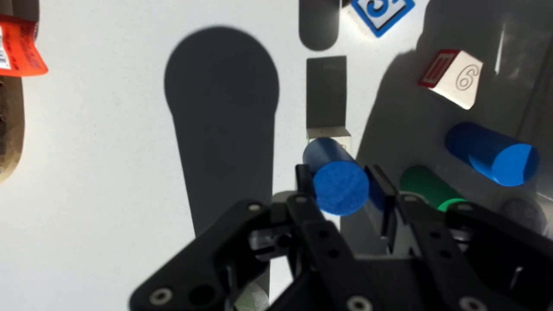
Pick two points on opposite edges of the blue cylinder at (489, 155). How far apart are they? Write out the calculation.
Physical span ≈ 3.0 cm
Endpoints: (483, 174), (498, 133)
Span in pixels = √((498 - 483)² + (174 - 133)²) = 44 px
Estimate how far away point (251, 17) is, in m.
0.23
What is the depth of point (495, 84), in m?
0.24
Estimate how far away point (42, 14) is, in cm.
22.6
